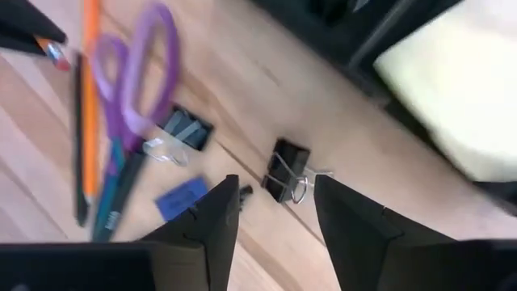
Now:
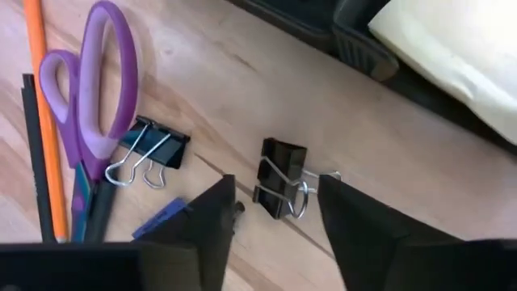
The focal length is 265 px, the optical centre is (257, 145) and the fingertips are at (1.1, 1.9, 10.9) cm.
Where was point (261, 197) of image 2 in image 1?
[268, 184]
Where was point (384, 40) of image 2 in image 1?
[385, 76]
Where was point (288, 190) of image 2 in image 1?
[292, 181]
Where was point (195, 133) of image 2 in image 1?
[219, 124]
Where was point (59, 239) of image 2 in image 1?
[88, 196]
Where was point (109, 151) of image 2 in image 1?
[144, 129]
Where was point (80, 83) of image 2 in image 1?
[126, 69]
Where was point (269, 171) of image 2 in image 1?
[277, 164]
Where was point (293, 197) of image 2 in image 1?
[295, 187]
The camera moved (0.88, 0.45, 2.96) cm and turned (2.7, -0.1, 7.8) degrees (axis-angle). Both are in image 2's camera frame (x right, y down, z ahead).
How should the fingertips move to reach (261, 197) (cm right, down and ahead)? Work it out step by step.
In image 1: (268, 184)
Lens distortion: small
With the camera's turn undone = (268, 184) rotated by (-2.7, 0.1, -7.8) degrees = (275, 195)
Parallax in x = 275 - 261 = 14 px
Pixels from centre = 275 - 257 = 18 px
Depth = (focal length * move right - pixels from centre * move ahead) / parallax = (265 * 0.88 - 18 * 2.96) / 14 = (233.2 - 53.28) / 14 = 179.92 / 14 = 12.9 cm
Right of the camera = (x - centre x) * depth / focal length = (261 - 257) * 12.9 / 265 = 0.2 cm
Down from the camera = (y - centre y) * depth / focal length = (197 - 145) * 12.9 / 265 = 2.5 cm
Offset = (right, down, depth) - fingertips = (0.2, 2.5, 12.9) - (1.1, 1.9, 10.9) = (-0.9, 0.6, 2.0) cm
Between the fingers? no
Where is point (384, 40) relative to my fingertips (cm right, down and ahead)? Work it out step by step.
In image 1: (385, 76)
Lens distortion: small
With the camera's turn undone = (385, 76) rotated by (-2.7, 0.1, -7.8) degrees = (374, 73)
Parallax in y = 73 - 40 = 33 px
Pixels from centre = 73 - 145 = -72 px
Depth = (focal length * move down - pixels from centre * move ahead) / parallax = (265 * 0.45 - (-72) * 2.96) / 33 = (119.25 - (-213.12)) / 33 = 332.37 / 33 = 10.1 cm
Right of the camera = (x - centre x) * depth / focal length = (384 - 257) * 10.1 / 265 = 4.8 cm
Down from the camera = (y - centre y) * depth / focal length = (40 - 145) * 10.1 / 265 = -4.0 cm
Offset = (right, down, depth) - fingertips = (4.8, -4.0, 10.1) - (1.1, 1.9, 10.9) = (3.7, -5.9, -0.8) cm
Between the fingers? no
